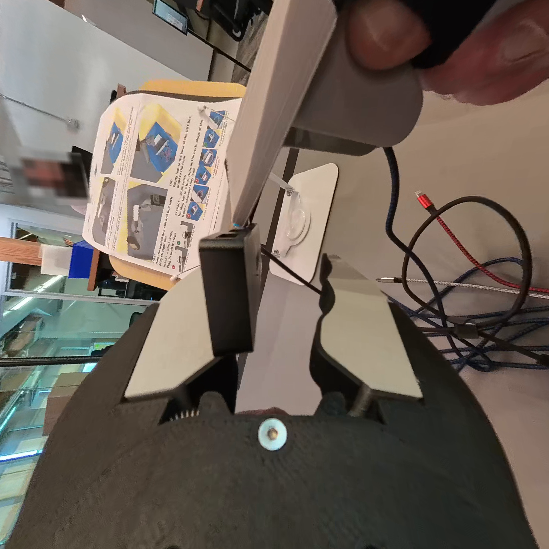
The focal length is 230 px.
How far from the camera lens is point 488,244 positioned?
8.34 inches

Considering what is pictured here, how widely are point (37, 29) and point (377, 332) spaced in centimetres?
537.3

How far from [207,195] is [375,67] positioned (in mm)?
327

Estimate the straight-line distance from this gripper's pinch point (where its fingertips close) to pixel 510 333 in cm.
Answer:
21.0

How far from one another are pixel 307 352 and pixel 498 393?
24.7 cm

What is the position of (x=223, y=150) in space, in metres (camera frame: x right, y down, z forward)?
(-0.076, -0.185, 0.345)

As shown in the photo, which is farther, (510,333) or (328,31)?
(510,333)

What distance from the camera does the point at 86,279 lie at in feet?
13.40

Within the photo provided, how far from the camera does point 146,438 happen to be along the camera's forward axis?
49 millimetres

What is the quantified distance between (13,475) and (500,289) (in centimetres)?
693.3

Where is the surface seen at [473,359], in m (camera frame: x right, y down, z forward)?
(0.180, 0.077, 0.208)

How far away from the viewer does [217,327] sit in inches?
2.41

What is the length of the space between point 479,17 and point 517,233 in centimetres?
19.9

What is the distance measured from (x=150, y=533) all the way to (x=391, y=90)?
122 millimetres

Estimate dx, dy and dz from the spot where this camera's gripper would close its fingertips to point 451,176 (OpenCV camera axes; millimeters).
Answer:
(189, -94, 104)

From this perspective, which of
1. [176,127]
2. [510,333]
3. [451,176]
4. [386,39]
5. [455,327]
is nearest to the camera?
[386,39]

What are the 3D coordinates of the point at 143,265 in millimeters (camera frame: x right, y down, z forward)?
(-224, -16, 396)

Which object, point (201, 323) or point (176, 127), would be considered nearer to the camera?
point (201, 323)

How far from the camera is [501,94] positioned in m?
0.10

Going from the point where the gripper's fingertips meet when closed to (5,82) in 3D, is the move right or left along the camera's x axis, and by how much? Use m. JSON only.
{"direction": "left", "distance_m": 3.492}

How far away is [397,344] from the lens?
2.88 inches

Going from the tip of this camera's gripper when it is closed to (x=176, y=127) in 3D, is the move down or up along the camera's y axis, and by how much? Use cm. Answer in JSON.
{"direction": "up", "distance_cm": 23.0}

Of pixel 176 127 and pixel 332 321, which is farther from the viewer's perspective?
pixel 176 127

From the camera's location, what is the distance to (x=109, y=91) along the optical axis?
345.4 centimetres

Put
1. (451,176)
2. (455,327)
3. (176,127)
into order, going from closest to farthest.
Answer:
(455,327) < (451,176) < (176,127)

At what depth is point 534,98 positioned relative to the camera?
19.9 centimetres

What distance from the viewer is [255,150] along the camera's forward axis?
2.88 inches
